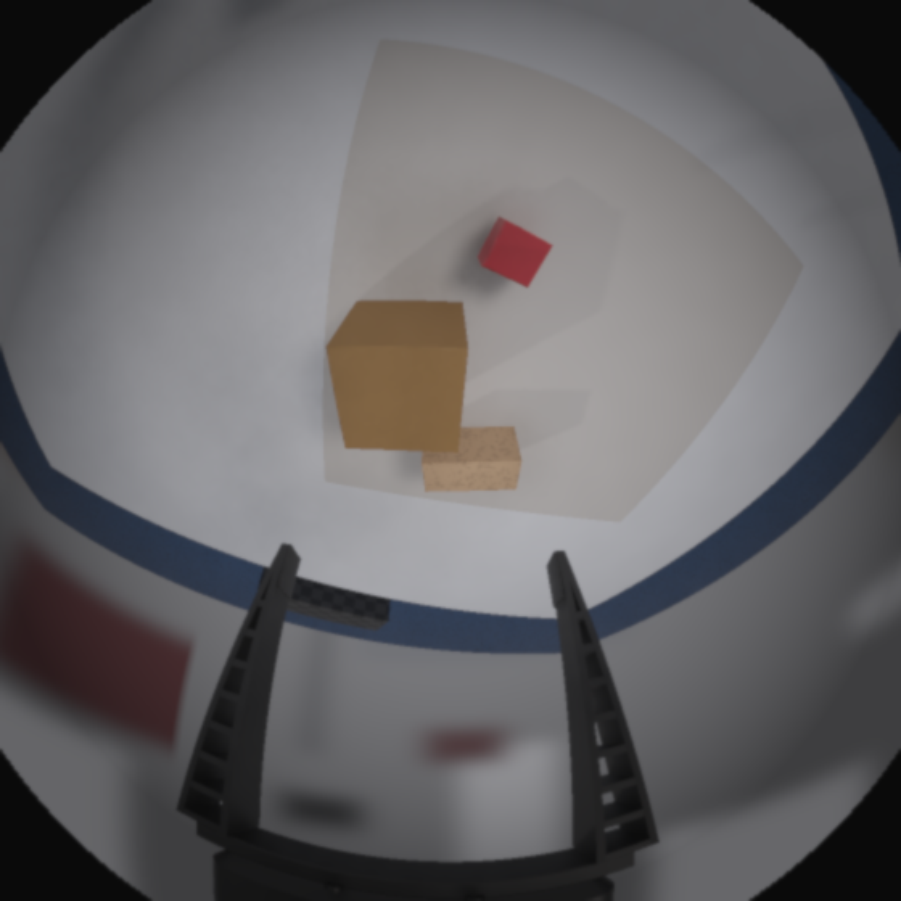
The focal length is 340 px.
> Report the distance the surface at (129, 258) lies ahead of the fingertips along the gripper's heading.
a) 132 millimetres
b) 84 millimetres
a) 132 millimetres
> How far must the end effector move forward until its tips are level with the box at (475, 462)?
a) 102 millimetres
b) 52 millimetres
a) 102 millimetres
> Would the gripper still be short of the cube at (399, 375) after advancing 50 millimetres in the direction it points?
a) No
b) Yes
b) Yes
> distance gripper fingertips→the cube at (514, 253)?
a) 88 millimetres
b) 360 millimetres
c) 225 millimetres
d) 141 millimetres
d) 141 millimetres
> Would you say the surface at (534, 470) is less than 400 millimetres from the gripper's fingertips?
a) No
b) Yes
b) Yes
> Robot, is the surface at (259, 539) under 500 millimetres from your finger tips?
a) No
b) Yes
b) Yes
